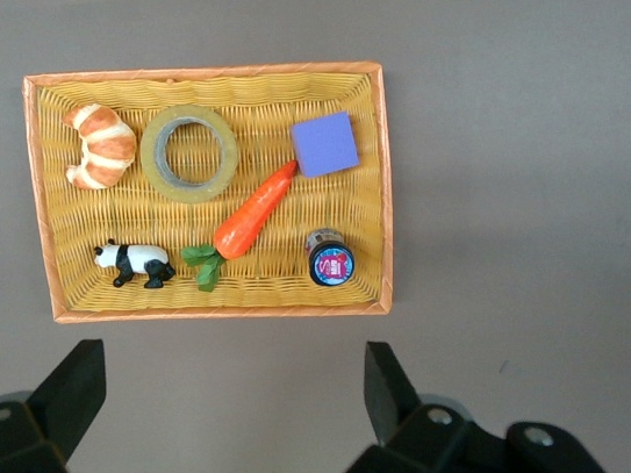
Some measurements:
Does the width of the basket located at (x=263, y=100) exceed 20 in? No.
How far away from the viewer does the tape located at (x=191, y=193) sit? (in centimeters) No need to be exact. 51 cm.
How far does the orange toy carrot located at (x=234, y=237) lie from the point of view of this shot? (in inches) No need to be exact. 21 in.
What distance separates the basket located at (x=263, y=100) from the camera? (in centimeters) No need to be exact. 54 cm.
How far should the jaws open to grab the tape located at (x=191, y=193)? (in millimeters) 108 mm.
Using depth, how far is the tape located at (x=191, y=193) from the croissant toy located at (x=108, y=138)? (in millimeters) 111 mm.
